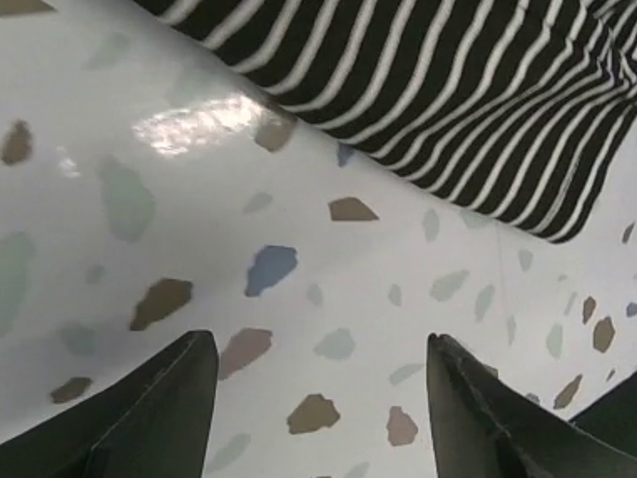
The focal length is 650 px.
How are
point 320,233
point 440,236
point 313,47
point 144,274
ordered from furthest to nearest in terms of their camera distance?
point 440,236 → point 320,233 → point 144,274 → point 313,47

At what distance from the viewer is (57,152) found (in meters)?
0.153

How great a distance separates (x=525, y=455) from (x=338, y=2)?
11.0cm

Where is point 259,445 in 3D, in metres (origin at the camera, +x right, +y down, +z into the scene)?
(-0.018, 0.065, 0.208)

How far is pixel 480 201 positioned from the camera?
0.211 metres

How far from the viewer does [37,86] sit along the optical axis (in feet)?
0.480

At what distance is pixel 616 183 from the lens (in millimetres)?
257

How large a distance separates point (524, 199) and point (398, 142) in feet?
0.198

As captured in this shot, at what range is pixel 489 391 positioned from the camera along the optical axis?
0.103 meters

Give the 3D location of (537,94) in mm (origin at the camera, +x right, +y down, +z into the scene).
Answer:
(64, -43, 188)

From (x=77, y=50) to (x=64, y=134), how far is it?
0.019m

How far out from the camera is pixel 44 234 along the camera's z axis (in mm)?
157

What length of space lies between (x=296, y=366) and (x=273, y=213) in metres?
0.052

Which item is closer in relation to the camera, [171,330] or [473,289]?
[171,330]

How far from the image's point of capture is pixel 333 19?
0.492ft

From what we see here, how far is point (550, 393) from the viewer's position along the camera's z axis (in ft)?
0.914

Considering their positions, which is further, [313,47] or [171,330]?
[171,330]

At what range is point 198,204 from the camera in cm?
17.3

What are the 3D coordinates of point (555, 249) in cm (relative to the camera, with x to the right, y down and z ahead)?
(9.3, 0.4, 25.1)

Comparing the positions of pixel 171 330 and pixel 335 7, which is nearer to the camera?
pixel 335 7

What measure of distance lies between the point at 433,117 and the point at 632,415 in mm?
222

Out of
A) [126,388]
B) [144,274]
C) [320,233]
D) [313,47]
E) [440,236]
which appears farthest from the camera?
[440,236]

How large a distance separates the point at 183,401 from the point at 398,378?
12.4cm
